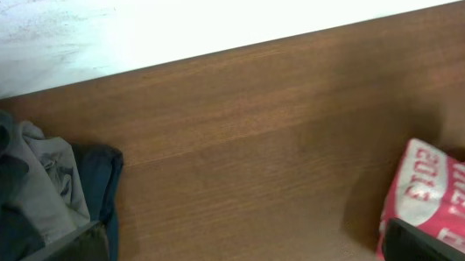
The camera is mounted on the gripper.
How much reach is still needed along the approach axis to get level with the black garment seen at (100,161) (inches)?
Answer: Approx. 9.6 inches.
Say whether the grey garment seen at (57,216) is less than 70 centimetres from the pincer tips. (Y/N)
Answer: Y.
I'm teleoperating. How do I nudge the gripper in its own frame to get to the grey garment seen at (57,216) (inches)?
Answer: Left 8.2 inches / down 5.6 inches / forward 6.5 inches.
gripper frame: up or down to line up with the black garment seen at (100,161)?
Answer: Down.
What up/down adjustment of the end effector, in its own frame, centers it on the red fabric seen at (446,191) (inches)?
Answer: Down 6.2 inches.
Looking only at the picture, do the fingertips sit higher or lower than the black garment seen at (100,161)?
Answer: Lower.
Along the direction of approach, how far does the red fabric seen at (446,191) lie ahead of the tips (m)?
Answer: Approx. 0.230 metres.
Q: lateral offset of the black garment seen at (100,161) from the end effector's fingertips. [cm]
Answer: Left 19.2 centimetres.
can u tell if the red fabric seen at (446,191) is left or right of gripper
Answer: Right.
